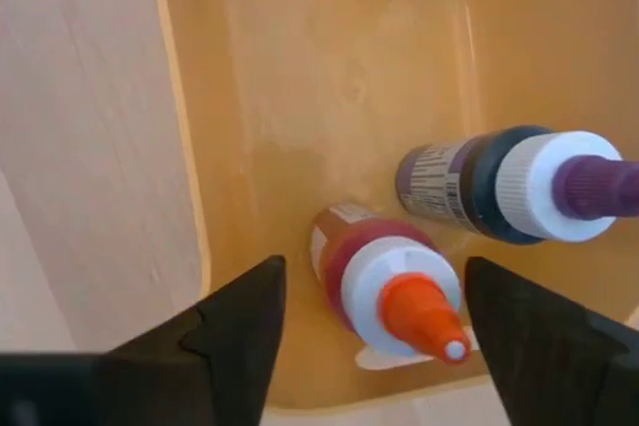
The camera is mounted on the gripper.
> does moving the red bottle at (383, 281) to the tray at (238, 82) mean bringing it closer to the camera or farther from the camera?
Farther
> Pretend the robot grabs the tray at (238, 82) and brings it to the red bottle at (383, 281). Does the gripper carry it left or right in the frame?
Right
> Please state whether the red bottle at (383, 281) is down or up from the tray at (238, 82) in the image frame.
Down
